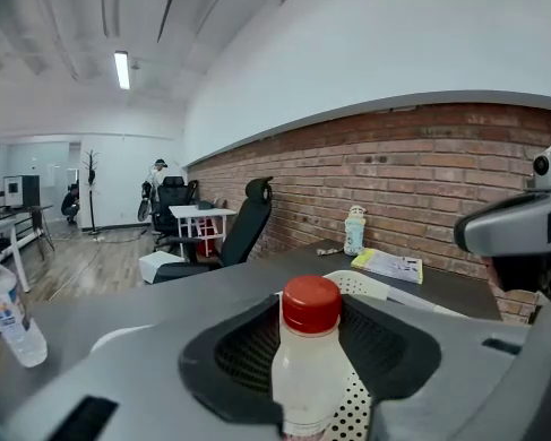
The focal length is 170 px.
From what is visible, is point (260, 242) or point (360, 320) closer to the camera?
point (360, 320)

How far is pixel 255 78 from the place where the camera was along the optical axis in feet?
3.961

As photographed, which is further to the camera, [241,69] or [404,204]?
[241,69]

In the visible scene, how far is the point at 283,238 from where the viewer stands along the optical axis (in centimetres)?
127.0

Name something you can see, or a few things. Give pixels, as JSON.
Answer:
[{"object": "bottle", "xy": [308, 361]}]

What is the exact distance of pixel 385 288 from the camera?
0.722 feet

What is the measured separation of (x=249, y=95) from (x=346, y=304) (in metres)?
1.663

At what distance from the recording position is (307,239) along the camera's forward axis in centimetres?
107.9

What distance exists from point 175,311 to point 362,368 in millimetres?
437

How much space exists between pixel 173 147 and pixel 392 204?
4860 millimetres

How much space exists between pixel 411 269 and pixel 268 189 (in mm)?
939

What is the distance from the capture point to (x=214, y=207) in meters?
2.039

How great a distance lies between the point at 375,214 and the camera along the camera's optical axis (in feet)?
2.346

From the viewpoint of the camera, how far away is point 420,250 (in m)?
0.559

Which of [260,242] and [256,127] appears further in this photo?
[260,242]

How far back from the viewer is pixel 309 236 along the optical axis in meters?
1.063

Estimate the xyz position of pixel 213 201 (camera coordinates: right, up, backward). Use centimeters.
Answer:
(-75.4, 22.0, -204.9)

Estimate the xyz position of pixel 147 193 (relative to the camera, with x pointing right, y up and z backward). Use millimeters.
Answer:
(-2645, 511, -3190)
